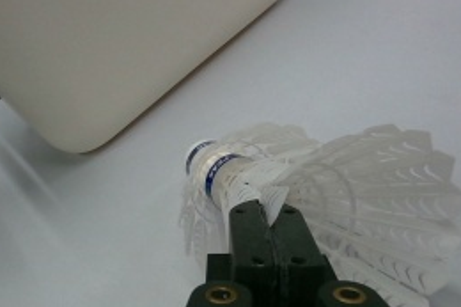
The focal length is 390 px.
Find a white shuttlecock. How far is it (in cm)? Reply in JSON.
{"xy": [367, 187], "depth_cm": 13.0}
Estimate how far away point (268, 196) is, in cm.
12.1
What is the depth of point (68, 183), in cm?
26.7
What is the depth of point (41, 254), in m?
0.227
